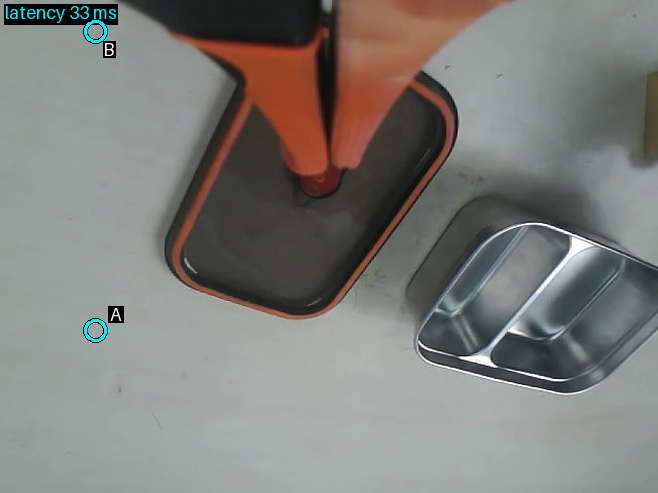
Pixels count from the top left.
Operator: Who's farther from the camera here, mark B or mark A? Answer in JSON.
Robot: {"result": "mark A"}
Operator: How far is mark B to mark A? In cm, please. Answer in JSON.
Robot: {"result_cm": 23.8}
